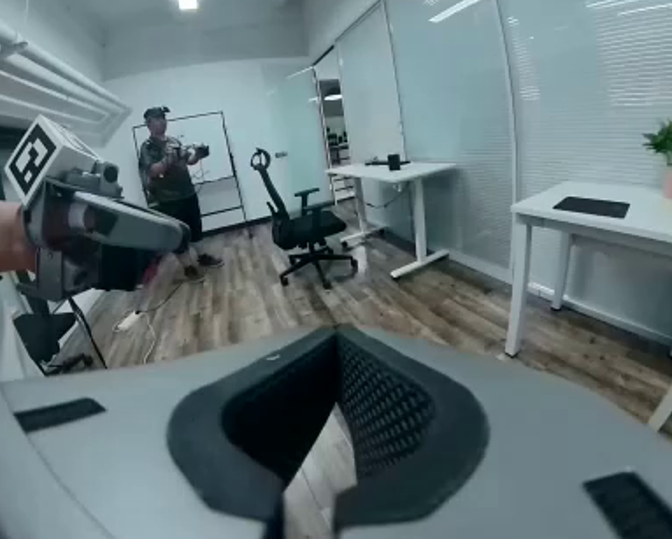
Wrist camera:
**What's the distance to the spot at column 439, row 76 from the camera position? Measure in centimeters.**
Looks like 162.9 cm.

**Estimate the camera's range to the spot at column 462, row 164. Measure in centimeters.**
I'd say 180.8 cm.

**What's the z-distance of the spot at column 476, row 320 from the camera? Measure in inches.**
Depth: 62.6 in.

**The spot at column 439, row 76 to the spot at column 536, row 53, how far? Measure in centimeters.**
Best guess: 83.5 cm.

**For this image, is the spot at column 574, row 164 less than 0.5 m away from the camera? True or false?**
False

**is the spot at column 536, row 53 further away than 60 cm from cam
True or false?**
True

